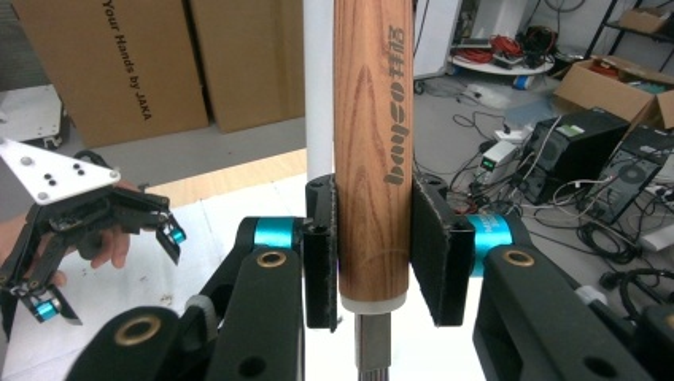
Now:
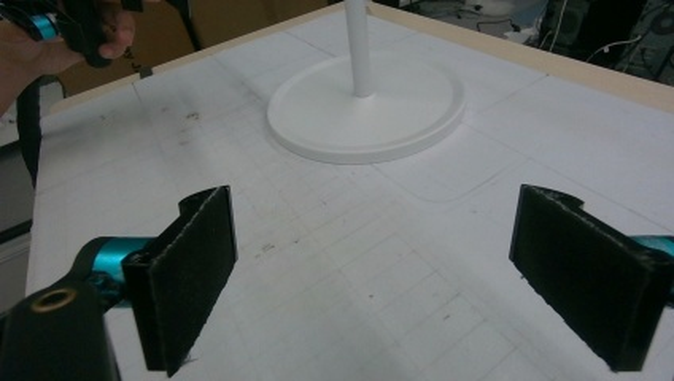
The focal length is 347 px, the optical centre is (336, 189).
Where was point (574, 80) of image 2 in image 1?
hidden
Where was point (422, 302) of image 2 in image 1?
out of view
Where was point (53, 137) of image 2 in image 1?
hidden
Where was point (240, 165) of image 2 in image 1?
out of view
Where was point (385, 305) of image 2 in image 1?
out of view
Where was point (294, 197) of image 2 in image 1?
out of view
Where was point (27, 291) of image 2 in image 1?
out of view
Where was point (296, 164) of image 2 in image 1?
out of view
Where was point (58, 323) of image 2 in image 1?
on the gripper
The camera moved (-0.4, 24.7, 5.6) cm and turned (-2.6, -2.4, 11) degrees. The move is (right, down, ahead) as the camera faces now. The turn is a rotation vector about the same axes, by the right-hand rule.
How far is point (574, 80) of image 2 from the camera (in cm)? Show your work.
Match in image 1: hidden, so can't triangulate
Depth by eye ≈ 34.9 cm
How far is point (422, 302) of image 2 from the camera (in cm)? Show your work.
Match in image 1: out of view, so can't triangulate
Depth by eye ≈ 20.1 cm
